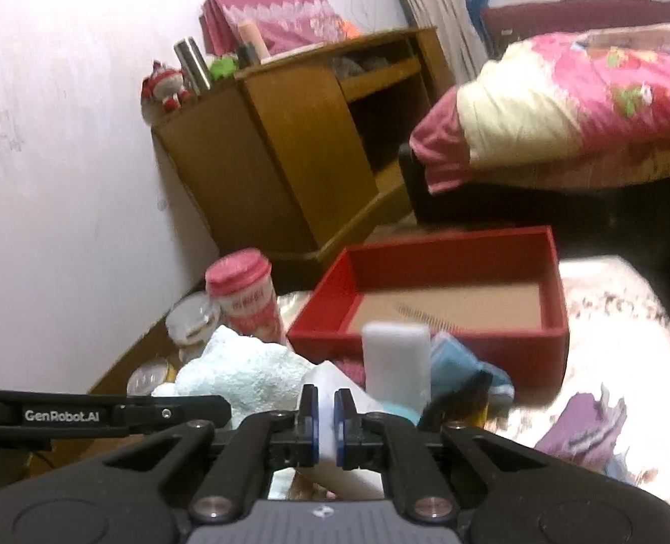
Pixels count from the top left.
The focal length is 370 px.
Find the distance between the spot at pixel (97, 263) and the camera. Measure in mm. ~931 millimetres.
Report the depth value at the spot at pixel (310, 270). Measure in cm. ~102.7 centimetres.
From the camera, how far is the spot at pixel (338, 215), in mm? ~1044 millimetres.
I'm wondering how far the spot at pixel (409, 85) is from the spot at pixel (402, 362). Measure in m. ~1.503 metres.
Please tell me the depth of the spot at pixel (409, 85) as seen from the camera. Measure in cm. ~147.8 centimetres.
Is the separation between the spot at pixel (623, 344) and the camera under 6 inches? No.
